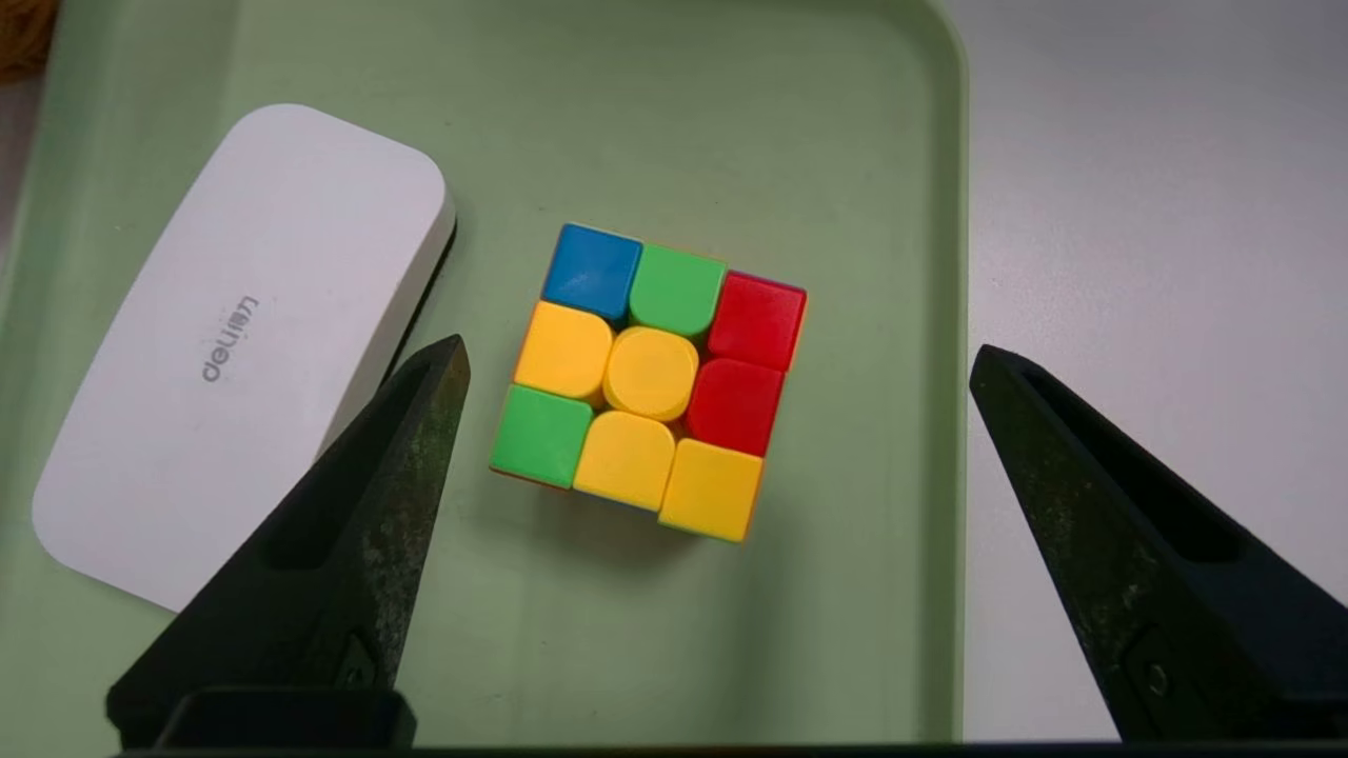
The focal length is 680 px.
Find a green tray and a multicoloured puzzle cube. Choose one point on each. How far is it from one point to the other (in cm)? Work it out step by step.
Green tray: at (728, 127), depth ≈ 20.8 cm
Multicoloured puzzle cube: at (638, 414), depth ≈ 14.0 cm
Gap in the image plane ≈ 8.8 cm
Depth gap = 20.8 − 14.0 = 6.8 cm
Total distance = √(gap in the image plane² + depth gap²) = √(8.8² + 6.8²) = 11.1 cm
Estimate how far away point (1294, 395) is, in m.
0.20
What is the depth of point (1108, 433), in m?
0.10
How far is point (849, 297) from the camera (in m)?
0.20
